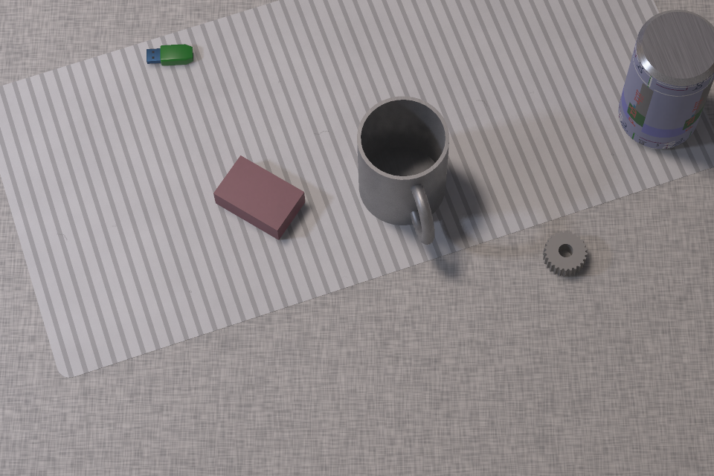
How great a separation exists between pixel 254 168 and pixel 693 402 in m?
0.395

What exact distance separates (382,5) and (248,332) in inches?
12.36

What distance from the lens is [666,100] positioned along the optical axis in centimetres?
136.0

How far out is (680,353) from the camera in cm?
137.8

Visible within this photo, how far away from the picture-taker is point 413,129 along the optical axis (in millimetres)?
1411

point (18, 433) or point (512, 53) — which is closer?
point (18, 433)

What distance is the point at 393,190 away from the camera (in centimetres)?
136.0

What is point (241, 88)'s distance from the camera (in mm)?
1472

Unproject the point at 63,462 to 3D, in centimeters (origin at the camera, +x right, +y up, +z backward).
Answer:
(-22.6, -17.4, -135.3)

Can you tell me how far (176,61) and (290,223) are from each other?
175 mm

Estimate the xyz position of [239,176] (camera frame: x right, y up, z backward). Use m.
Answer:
(-0.095, 0.050, -1.419)

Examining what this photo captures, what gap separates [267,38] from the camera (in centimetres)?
148.9

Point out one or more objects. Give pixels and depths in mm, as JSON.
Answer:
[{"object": "plug", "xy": [170, 55], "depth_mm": 1473}, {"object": "can", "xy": [668, 79], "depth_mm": 1334}]

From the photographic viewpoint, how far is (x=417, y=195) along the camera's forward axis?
1.346 meters

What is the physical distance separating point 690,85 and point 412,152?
238 mm

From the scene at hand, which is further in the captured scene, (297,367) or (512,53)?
(512,53)

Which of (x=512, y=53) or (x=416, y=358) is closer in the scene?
(x=416, y=358)

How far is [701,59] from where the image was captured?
1.338 metres
